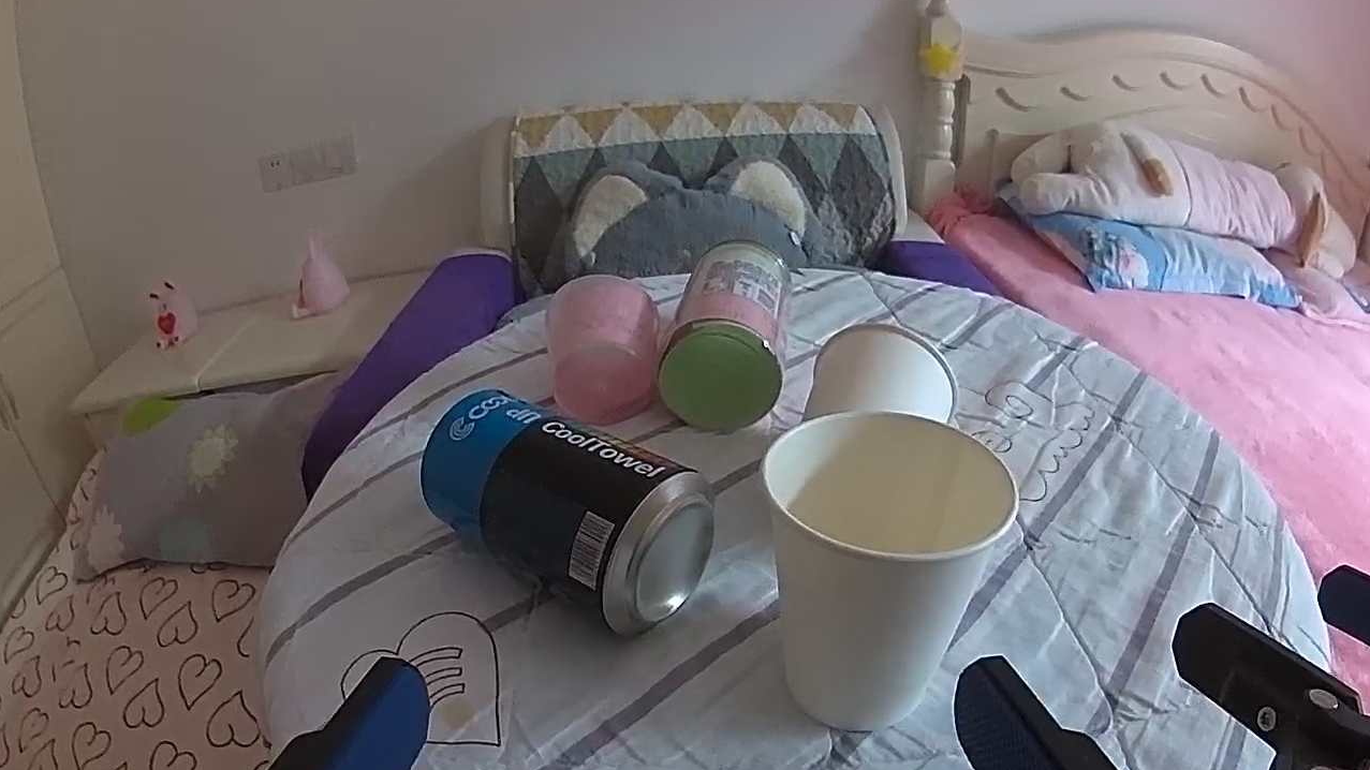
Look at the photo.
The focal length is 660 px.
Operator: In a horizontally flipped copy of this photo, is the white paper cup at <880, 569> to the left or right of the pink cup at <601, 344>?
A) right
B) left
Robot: B
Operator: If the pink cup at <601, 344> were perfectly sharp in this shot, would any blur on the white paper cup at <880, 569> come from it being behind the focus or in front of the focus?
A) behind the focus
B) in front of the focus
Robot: B
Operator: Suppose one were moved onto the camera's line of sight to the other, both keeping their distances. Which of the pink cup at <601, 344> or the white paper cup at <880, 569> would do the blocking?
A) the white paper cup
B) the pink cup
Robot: A
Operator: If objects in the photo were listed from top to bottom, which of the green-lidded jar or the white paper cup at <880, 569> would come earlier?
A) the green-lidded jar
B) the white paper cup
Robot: A
